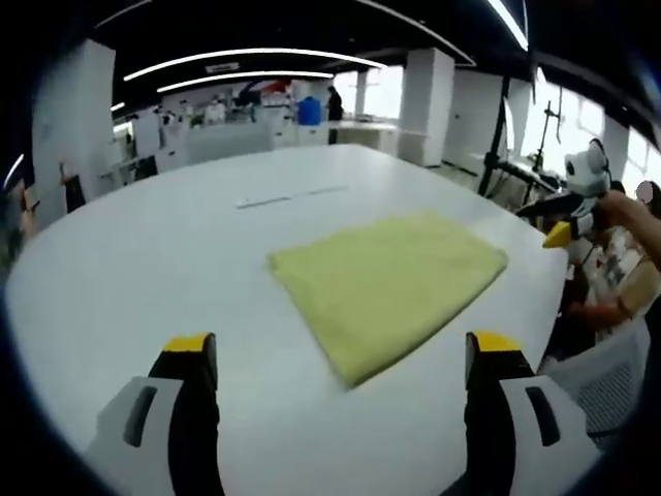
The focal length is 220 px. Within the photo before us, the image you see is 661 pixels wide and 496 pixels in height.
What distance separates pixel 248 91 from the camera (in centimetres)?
435.2

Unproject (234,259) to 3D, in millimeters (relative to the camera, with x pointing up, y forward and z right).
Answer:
(-25, 318, -165)

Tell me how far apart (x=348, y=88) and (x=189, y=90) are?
4.40m

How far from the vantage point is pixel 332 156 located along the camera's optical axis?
87.2cm

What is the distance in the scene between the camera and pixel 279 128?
2.07m

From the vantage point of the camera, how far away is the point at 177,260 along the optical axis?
0.31m

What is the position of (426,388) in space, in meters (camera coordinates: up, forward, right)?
(-0.140, 0.168, 0.084)

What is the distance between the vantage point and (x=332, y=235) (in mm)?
376

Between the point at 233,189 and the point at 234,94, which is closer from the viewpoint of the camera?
the point at 233,189

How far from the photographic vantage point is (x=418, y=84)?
3.19 meters

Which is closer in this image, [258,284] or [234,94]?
[258,284]

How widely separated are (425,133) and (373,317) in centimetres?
416.0

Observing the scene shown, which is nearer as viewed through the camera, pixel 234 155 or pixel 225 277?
pixel 225 277

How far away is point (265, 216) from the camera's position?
1.398ft

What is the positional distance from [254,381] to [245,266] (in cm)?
17.9

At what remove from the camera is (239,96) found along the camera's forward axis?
4.33 m

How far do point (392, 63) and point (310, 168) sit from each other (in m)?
5.20
